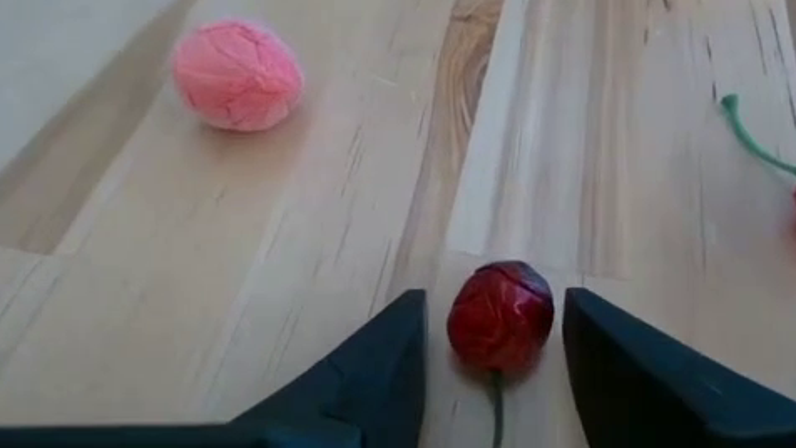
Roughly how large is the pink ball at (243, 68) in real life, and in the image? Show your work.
True size ≈ 2.7 cm
Edges: (199, 113), (276, 36)
Apparent size = √((276 - 199)² + (113 - 36)²) = 109 px
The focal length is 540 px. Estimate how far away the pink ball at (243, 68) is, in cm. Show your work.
Distance = focal length · true size / apparent size = 540 · 2.7 / 109 = 13.4 cm
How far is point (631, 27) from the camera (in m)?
0.166
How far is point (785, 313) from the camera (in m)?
0.115
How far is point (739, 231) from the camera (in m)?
0.127
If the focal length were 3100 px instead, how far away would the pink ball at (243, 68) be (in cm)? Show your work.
Distance = focal length · true size / apparent size = 3100 · 2.7 / 109 = 76.8 cm
